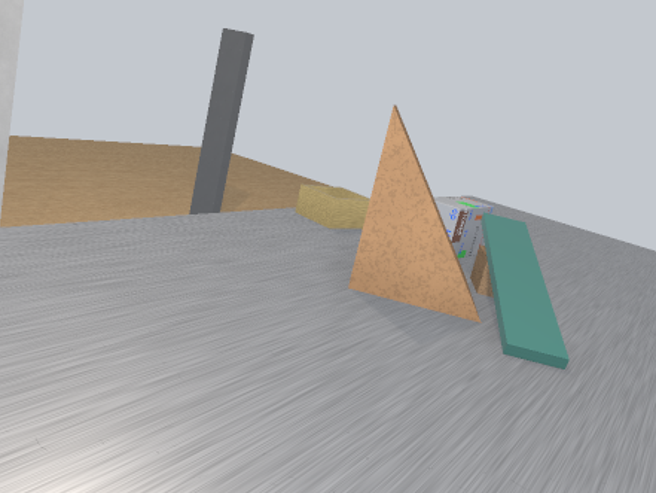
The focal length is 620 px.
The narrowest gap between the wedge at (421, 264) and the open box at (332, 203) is 8 cm.
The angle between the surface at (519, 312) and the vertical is 76°.
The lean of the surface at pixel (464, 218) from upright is 1°.
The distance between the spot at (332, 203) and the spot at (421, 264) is 25 cm.
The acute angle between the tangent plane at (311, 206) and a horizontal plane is 90°.
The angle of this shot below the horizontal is 14°.
